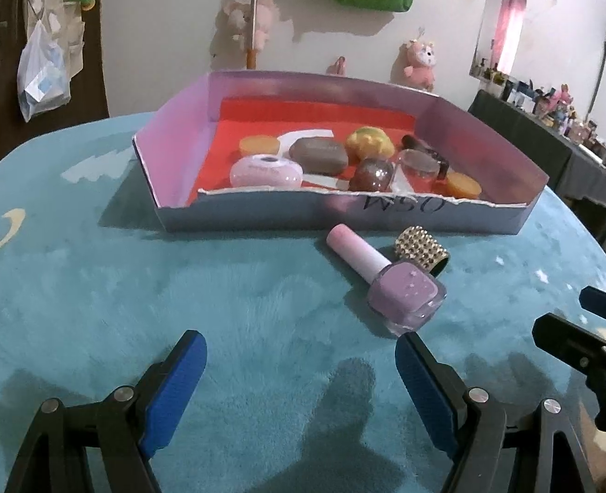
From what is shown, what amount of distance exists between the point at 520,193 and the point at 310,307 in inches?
9.27

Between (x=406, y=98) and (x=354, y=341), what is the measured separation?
1.111 ft

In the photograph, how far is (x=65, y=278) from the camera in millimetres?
138

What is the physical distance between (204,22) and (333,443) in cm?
132.1

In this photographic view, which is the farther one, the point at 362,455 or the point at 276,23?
the point at 276,23

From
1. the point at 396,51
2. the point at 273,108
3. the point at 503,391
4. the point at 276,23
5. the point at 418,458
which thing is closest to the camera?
the point at 418,458

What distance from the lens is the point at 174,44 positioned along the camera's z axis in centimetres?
89.6

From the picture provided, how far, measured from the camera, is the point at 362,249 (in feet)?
0.532

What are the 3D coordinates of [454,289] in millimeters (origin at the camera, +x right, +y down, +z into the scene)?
(99, 27, 167)

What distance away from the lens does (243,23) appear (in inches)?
32.36

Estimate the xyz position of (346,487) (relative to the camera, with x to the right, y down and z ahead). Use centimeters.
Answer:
(1.8, 9.6, 8.3)

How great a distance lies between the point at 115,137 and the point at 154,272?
26.5 cm

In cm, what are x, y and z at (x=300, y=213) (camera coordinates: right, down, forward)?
(-0.1, -2.0, 17.2)

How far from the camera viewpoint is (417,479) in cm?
8.5

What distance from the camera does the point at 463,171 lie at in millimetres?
305

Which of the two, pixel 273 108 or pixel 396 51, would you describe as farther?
pixel 396 51

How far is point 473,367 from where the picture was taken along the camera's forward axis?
127 millimetres

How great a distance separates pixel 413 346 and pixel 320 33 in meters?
1.270

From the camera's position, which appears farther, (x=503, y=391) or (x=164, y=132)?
(x=164, y=132)

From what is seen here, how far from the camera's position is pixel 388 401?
11.3cm

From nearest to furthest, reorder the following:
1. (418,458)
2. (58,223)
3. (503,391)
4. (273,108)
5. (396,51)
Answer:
(418,458)
(503,391)
(58,223)
(273,108)
(396,51)

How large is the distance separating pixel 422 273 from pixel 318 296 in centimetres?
6.0

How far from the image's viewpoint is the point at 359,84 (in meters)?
0.319
